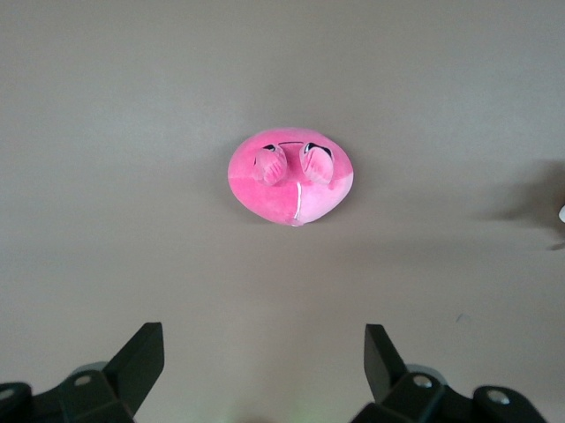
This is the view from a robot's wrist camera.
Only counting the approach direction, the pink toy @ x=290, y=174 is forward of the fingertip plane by 30.8cm.
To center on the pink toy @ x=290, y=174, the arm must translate right.
